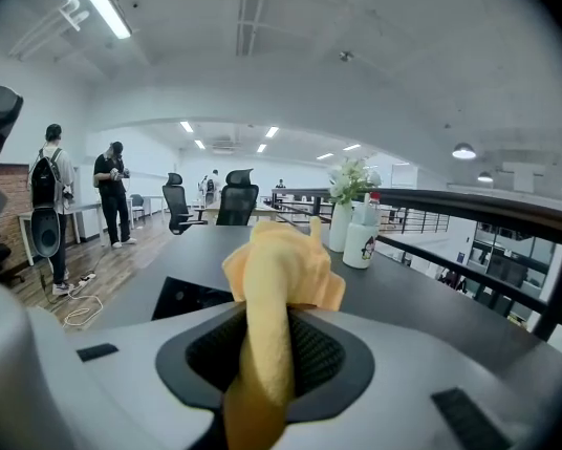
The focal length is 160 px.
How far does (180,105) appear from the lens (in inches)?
76.12

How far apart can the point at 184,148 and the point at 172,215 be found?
411.0 cm

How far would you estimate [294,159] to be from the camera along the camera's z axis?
17.809 ft

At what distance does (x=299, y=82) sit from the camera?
228.6cm

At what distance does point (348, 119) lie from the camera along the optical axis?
272.5cm

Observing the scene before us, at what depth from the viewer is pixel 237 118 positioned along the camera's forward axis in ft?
7.50

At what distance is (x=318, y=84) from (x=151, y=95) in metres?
2.98

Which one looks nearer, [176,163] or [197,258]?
[197,258]

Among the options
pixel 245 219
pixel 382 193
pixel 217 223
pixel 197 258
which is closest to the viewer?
pixel 197 258

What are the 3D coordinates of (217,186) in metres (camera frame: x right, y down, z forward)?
(-2.039, -1.262, 4.786)

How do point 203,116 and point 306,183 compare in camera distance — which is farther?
point 306,183

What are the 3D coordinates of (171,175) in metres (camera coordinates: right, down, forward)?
(-1.498, -0.685, 1.837)

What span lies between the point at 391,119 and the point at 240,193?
3.92 metres

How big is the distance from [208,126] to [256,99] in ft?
10.03

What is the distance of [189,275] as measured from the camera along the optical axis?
33.2 centimetres

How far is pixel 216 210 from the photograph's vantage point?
1.56 meters

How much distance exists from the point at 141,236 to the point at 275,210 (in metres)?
3.07

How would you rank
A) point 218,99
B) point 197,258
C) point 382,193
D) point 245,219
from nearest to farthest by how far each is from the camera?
point 197,258, point 382,193, point 245,219, point 218,99

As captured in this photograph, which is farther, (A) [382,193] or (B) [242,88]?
(B) [242,88]

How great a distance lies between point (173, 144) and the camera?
172.26 inches

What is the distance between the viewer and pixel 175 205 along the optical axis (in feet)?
6.32

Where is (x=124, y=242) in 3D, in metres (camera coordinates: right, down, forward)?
(-2.966, 0.345, 2.199)

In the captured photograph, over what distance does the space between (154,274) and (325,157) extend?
6239 millimetres
